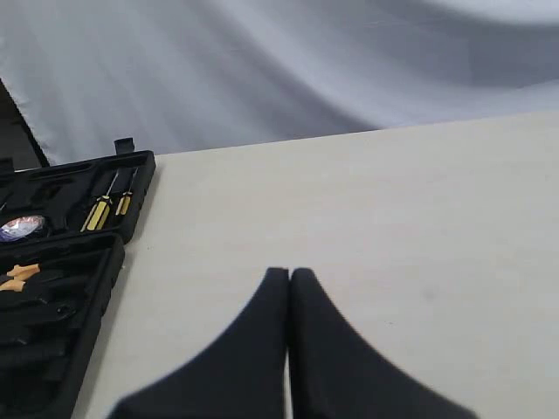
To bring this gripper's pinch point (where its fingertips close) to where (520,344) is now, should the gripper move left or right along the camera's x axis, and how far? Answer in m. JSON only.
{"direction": "right", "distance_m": 0.167}

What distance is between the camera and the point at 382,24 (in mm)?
638

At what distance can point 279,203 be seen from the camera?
513 mm

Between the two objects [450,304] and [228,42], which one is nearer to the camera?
[450,304]

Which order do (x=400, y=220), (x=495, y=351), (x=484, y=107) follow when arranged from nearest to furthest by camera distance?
(x=495, y=351), (x=400, y=220), (x=484, y=107)

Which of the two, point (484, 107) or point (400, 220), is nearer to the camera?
point (400, 220)

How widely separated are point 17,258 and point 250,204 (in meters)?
0.251

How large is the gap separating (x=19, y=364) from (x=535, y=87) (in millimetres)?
722

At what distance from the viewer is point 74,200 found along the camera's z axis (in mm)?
544

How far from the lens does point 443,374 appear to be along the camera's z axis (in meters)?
0.293

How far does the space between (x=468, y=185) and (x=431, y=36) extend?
273 mm

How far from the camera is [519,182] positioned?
1.540ft

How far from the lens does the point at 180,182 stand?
0.604m

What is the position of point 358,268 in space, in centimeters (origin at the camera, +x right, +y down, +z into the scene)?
(7.3, 7.2, 39.5)

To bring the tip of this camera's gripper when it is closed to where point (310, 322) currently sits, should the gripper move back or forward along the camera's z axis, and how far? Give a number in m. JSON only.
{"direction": "back", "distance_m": 0.035}

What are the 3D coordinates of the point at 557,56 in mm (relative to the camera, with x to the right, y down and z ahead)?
(401, -193, 624)

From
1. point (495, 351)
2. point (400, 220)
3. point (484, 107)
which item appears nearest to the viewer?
point (495, 351)

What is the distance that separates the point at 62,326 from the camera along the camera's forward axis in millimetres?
354

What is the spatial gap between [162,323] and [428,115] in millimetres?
526

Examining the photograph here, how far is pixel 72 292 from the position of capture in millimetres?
398

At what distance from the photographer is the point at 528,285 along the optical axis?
34.6 cm

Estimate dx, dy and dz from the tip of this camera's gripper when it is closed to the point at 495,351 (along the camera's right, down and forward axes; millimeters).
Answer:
(149, 78, 182)

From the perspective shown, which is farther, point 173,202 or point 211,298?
point 173,202

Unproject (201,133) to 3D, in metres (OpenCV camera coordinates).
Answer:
(-0.142, -0.105, 0.790)

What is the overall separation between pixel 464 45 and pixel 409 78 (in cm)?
8.7

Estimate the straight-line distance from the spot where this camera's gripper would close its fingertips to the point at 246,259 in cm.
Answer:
31.7

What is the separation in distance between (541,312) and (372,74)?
45.1 cm
